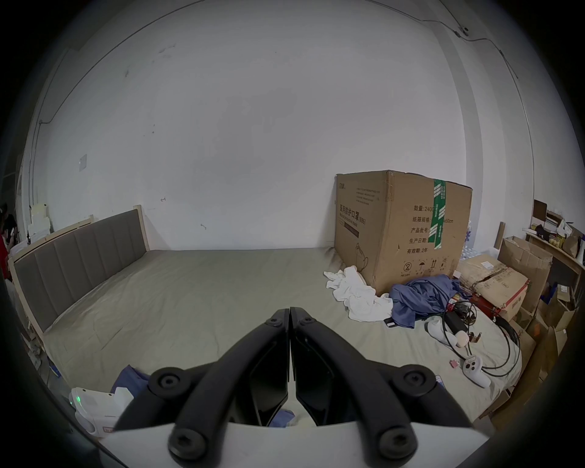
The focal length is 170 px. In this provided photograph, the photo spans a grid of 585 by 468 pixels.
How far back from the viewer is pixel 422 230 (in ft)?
1.754

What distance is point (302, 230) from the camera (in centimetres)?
116.2

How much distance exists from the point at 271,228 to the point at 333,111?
89.9cm

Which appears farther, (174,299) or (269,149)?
(269,149)

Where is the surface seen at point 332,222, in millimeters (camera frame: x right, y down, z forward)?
(273, -81, 1156)

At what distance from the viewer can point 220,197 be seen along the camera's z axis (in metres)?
1.071

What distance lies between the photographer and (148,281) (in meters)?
0.689

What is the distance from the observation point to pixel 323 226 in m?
1.160

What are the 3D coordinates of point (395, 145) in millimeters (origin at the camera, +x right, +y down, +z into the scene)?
(742, -642, 996)

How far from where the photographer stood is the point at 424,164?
3.398 feet

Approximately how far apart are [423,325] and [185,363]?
29.71 inches

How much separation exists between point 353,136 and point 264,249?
970 millimetres

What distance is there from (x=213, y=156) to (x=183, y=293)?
84.7cm

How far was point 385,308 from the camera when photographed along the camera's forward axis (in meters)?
0.506

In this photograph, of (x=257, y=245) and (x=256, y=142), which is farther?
(x=257, y=245)

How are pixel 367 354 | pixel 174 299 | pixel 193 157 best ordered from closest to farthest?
pixel 367 354 < pixel 174 299 < pixel 193 157

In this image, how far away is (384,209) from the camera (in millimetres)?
530

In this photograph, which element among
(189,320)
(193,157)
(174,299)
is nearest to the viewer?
(189,320)

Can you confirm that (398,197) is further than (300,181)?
No

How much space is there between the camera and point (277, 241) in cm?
117.5

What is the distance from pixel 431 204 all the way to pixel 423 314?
0.409m

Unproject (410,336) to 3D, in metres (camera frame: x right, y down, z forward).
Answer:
(0.376, 0.324, 0.405)

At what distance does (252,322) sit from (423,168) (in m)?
1.512
